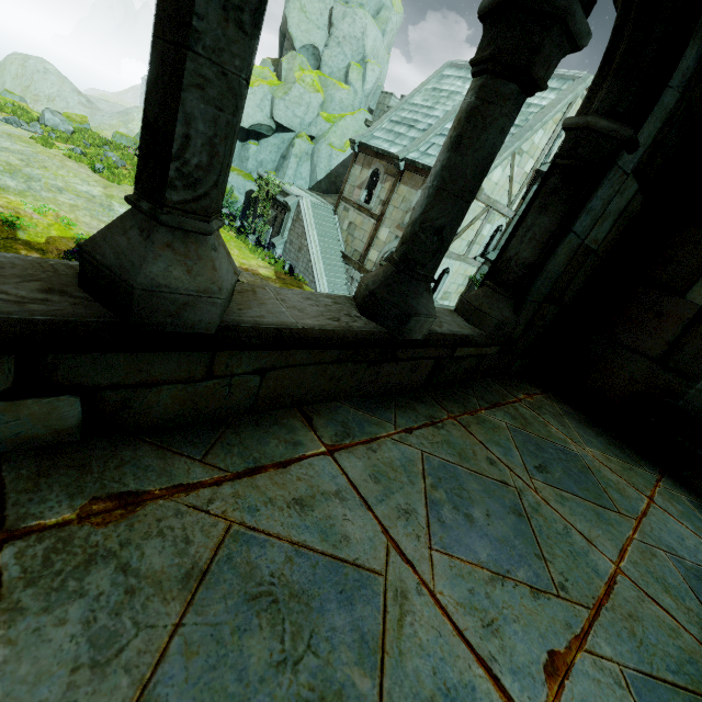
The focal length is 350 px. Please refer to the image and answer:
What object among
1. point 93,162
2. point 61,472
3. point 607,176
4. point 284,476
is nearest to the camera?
point 61,472

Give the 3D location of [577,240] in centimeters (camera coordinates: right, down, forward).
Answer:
(135, -66, 209)

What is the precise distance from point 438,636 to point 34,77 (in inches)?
3288

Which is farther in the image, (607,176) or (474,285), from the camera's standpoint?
(474,285)

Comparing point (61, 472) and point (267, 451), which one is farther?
point (267, 451)

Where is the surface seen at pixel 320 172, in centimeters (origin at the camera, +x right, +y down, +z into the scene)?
(-212, -1252, 2466)

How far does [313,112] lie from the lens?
24031 mm

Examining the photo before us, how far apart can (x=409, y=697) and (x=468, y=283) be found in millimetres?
20486

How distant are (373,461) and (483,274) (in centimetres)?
1942

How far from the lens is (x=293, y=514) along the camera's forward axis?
1.02m

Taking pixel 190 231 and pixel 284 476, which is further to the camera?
pixel 284 476

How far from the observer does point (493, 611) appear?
100cm

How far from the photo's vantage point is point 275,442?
1.23 m

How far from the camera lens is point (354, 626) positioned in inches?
32.7

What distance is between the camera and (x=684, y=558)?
161cm

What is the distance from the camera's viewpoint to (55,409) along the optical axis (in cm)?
87

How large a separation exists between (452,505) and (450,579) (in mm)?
304

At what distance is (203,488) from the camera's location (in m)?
0.98

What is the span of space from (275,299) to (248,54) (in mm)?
728

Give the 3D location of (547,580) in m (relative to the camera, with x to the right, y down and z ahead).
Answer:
(0.66, 0.77, 1.18)

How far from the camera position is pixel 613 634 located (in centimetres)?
110

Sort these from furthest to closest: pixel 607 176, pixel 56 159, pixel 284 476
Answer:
pixel 56 159, pixel 607 176, pixel 284 476

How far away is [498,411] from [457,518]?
3.55 feet
